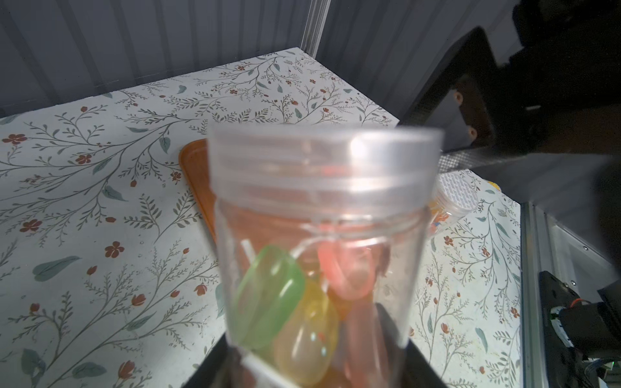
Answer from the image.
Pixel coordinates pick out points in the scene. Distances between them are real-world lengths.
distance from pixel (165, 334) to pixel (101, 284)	8 cm
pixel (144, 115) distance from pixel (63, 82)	10 cm
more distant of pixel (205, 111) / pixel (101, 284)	pixel (205, 111)
